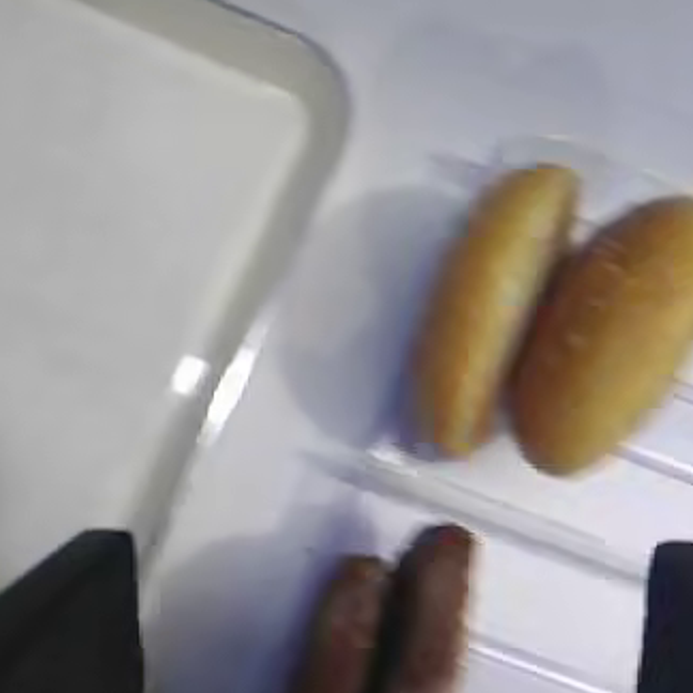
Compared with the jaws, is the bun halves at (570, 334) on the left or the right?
right
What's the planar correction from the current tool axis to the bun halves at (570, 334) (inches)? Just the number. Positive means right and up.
(1.9, -1.2)
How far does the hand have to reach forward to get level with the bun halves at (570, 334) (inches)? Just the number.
7.1
